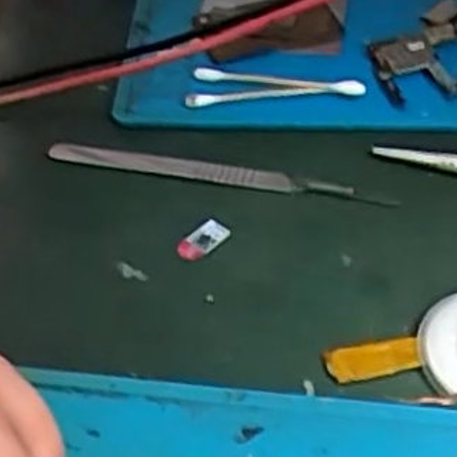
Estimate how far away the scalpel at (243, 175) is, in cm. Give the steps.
Endpoints: (47, 152), (397, 202)
True span ≈ 13.6 cm
Span in the image = sqrt((397 - 47)^2 + (202 - 152)^2) = 354 px
Focal length ≈ 900 px
Depth = focal length * true span / span in the image = 900 * 13.6 / 354 = 34.6 cm
